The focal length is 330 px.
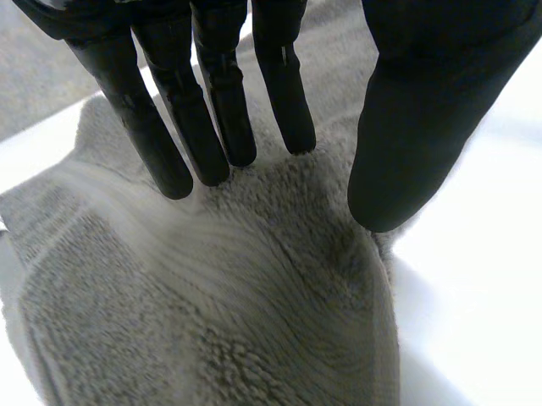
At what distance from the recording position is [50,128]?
1.949ft

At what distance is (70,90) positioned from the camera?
25.00 inches

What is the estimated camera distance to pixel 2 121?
593 mm

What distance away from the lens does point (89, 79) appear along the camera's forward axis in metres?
0.645

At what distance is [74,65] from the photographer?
2.050 ft

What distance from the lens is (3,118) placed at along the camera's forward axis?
1.944ft

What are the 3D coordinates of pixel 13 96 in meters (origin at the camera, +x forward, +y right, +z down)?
(0.589, -0.463, -0.197)

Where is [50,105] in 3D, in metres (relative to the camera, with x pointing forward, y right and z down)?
(0.625, -0.420, -0.191)

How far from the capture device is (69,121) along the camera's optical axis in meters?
0.600

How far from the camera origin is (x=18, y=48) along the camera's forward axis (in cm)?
57.1

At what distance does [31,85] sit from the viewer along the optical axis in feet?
1.965
